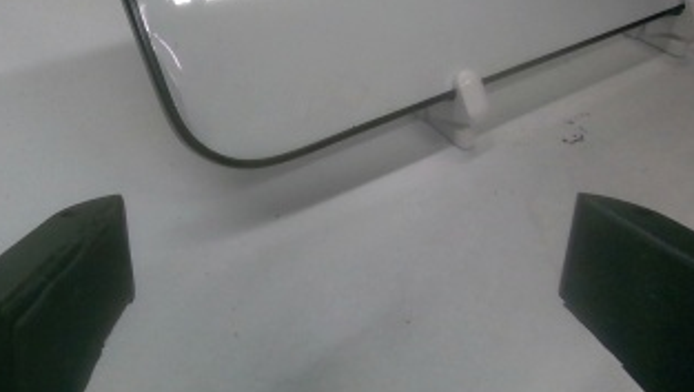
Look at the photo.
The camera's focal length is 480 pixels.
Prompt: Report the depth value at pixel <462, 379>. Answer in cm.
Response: 15.6 centimetres or so.

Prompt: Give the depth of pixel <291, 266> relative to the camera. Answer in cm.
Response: Approximately 17.8 centimetres.

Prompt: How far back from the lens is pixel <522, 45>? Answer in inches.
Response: Around 9.0 inches.

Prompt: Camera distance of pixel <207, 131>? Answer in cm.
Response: The depth is 16.4 centimetres.

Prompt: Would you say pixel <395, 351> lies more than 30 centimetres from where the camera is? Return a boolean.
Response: false

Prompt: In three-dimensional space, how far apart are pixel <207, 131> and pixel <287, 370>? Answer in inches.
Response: 3.3 inches or so.

